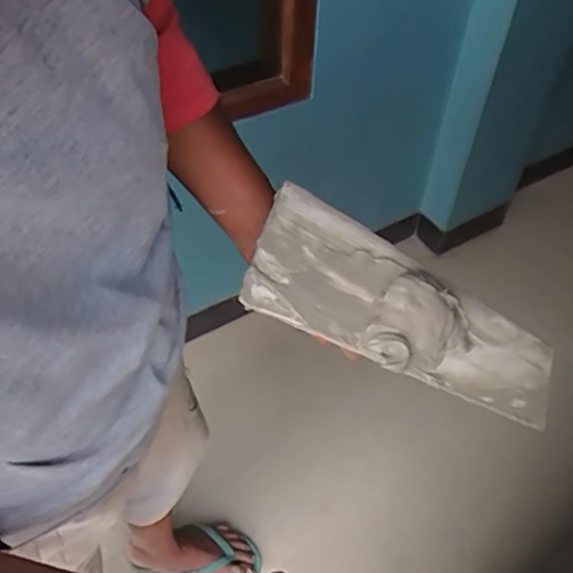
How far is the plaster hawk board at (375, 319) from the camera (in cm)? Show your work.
Opposite edges: (258, 238), (552, 367)
Actual span ≈ 26.7 cm
Span in pixels = √((552 − 258)² + (367 − 238)²) = 321 px
Focal length ≈ 590 px
Distance = focal length × actual span / span in pixels = 590 × 26.7 / 321 = 49.1 cm
